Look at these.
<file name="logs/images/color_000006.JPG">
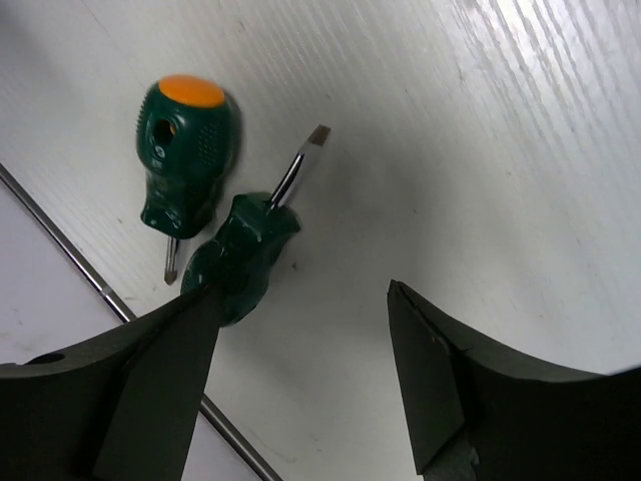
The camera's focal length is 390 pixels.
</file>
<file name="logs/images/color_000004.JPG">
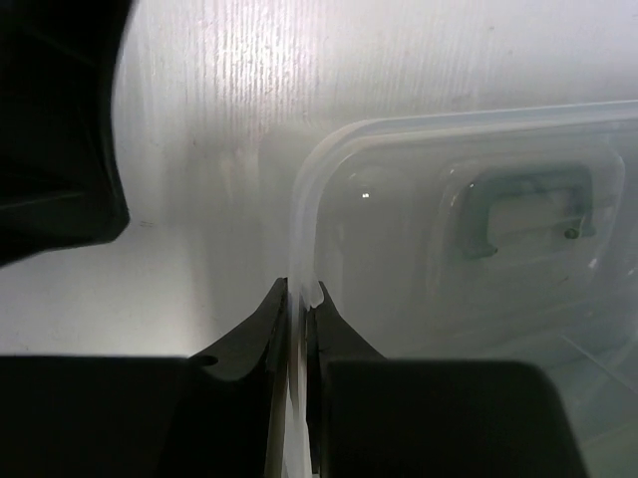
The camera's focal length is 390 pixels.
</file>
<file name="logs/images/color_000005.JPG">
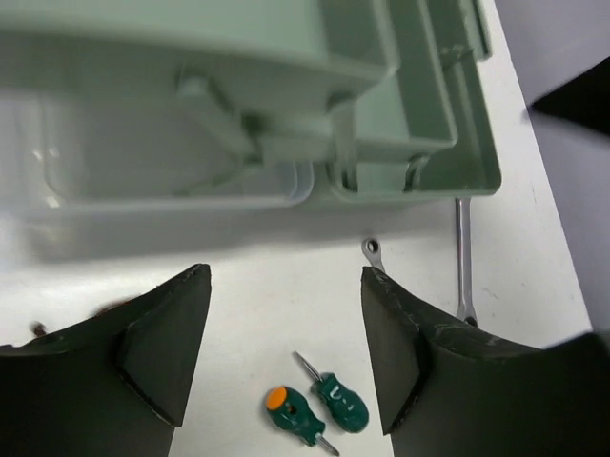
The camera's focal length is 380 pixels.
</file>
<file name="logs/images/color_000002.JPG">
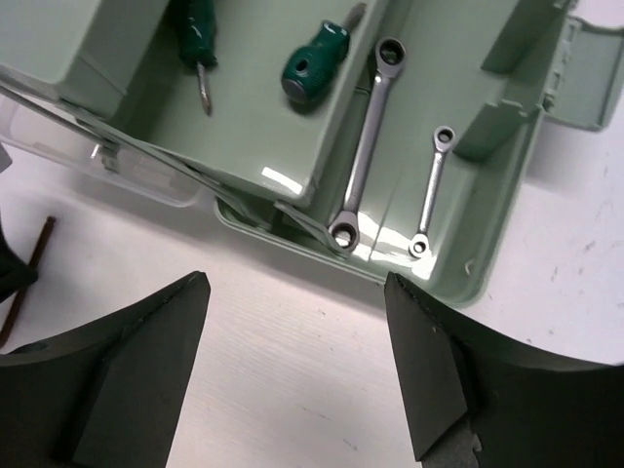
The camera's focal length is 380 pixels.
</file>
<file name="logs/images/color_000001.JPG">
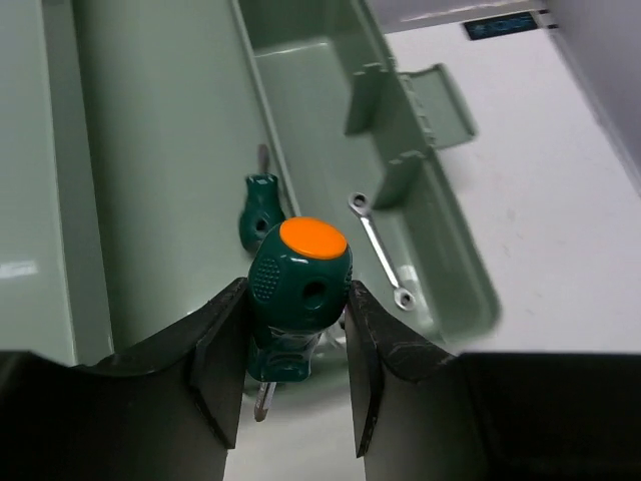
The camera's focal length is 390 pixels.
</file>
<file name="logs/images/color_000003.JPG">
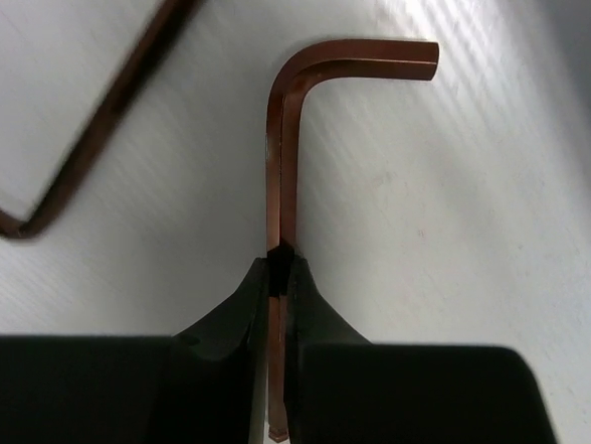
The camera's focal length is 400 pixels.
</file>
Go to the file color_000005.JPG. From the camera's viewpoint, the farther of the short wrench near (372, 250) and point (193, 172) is the short wrench near (372, 250).
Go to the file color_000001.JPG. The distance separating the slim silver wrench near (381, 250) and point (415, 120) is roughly 14 cm.
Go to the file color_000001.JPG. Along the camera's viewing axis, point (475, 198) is 45 cm out.
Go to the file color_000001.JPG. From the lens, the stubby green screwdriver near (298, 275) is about 12 cm away.
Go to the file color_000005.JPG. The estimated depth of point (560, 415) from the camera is 4 cm.
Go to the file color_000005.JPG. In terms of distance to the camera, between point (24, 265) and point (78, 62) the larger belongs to point (24, 265).
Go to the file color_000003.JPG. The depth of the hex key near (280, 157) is 13 cm.
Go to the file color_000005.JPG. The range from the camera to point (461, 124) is 43 cm.
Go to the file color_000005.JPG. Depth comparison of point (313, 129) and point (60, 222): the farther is point (60, 222).
